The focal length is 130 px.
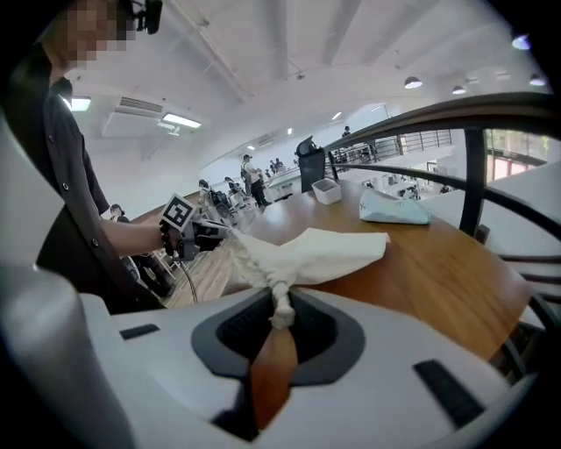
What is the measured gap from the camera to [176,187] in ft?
10.593

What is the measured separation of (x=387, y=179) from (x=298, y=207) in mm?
4603

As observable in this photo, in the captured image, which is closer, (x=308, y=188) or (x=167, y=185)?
(x=308, y=188)

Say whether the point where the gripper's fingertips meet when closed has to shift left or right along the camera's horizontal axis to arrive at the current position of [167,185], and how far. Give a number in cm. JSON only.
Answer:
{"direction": "left", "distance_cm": 308.7}

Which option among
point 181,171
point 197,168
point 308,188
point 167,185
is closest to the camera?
point 308,188

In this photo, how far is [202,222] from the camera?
0.295 metres

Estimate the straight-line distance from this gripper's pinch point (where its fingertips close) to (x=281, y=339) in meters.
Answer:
0.145

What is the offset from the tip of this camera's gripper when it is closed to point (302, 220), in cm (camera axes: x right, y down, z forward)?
(9.8, -5.9, 42.0)

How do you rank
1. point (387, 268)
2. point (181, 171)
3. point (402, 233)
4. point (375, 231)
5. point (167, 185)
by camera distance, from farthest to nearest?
point (181, 171), point (167, 185), point (375, 231), point (402, 233), point (387, 268)

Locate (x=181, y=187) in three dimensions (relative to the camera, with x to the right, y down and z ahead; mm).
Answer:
(-2997, -1049, 3379)

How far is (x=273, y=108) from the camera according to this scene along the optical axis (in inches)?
124.74

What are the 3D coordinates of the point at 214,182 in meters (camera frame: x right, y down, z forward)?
(-2.499, -1.483, 4.601)

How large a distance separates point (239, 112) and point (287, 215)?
428.8cm

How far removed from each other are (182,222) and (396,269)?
439 millimetres

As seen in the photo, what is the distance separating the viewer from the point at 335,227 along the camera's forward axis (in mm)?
392

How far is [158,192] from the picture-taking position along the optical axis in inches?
102.87

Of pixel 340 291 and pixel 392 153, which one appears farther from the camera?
pixel 392 153

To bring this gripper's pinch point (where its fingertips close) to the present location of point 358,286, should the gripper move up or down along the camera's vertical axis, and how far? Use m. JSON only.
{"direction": "down", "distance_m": 0.059}

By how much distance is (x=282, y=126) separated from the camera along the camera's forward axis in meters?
3.511

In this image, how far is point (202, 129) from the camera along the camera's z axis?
3375 millimetres

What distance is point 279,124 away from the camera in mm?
3464

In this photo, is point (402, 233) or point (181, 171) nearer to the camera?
point (402, 233)

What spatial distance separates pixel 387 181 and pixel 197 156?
6.459m

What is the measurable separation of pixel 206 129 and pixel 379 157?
19.543 feet

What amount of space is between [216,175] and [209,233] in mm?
5069

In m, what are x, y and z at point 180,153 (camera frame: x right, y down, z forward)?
(-3.334, -2.296, 3.487)

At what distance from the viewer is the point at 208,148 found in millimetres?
3748
